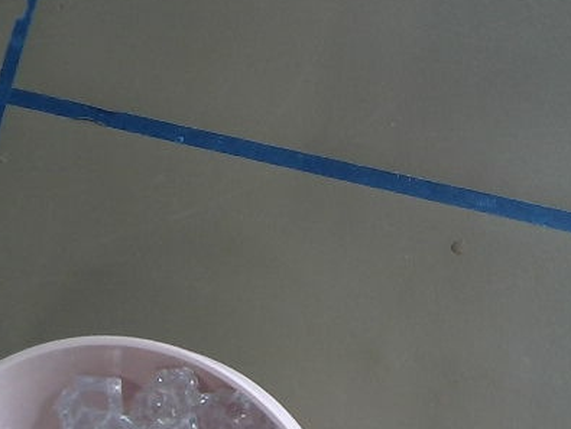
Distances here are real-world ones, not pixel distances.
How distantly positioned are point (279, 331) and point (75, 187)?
142mm

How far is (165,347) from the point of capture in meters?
0.269

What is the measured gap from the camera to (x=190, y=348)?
36.4 cm

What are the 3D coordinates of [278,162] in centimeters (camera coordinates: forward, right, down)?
(36.3, -0.4, -2.8)

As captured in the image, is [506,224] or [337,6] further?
[337,6]

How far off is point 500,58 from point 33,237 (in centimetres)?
27.5

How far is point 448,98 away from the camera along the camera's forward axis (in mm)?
346

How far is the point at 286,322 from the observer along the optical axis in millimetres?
354

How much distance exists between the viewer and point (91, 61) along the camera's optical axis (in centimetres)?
39.3

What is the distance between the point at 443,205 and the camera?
341 millimetres

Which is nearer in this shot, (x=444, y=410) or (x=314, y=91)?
(x=444, y=410)

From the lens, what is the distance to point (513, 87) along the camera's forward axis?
1.111 feet

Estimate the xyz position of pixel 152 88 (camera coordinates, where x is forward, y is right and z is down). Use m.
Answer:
(0.383, -0.074, -0.071)

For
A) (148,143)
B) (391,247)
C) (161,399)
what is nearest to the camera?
(161,399)

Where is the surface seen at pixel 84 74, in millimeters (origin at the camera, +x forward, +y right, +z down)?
(393, -114, -80)

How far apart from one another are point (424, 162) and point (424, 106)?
0.099 ft

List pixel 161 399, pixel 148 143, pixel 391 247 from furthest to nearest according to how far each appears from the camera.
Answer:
pixel 148 143, pixel 391 247, pixel 161 399

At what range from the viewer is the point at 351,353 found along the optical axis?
345mm

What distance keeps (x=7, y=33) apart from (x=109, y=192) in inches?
4.57

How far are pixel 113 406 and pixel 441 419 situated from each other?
0.160 metres

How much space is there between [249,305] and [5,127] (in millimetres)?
178

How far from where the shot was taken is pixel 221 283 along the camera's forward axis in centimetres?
36.4
